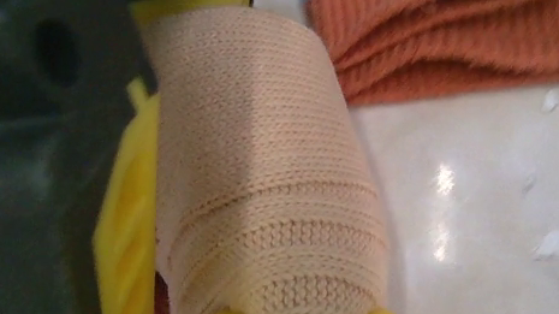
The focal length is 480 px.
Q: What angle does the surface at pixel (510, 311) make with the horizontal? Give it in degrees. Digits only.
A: 0
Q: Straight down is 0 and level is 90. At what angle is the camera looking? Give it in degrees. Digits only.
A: 26
